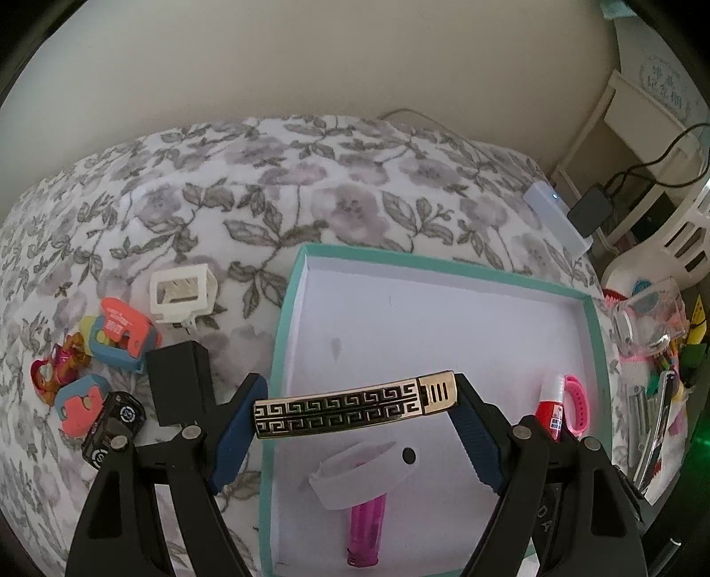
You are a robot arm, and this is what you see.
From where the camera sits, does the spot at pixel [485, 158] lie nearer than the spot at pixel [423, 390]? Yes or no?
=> no
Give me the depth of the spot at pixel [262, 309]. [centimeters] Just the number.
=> 19.6
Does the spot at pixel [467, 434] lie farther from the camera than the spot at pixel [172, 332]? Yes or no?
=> no
